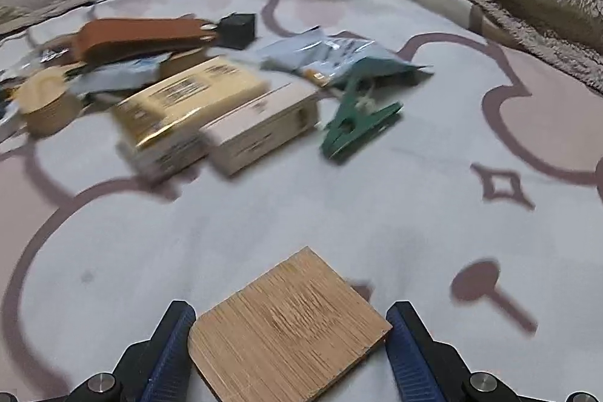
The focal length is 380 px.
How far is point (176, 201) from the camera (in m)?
0.158
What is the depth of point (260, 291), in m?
0.117
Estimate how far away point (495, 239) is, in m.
0.131
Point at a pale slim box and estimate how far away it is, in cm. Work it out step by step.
Position in the image: (269, 120)
Edge pixels: (208, 155), (318, 94)
Size in the image = sqrt((318 - 208)^2 + (155 - 94)^2) = 126 px
Physical size ≈ 5.9 cm
Depth = focal length * physical size / size in the image = 380 * 5.9 / 126 = 17.8 cm
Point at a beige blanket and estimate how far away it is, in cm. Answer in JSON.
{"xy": [573, 0], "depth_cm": 19.1}
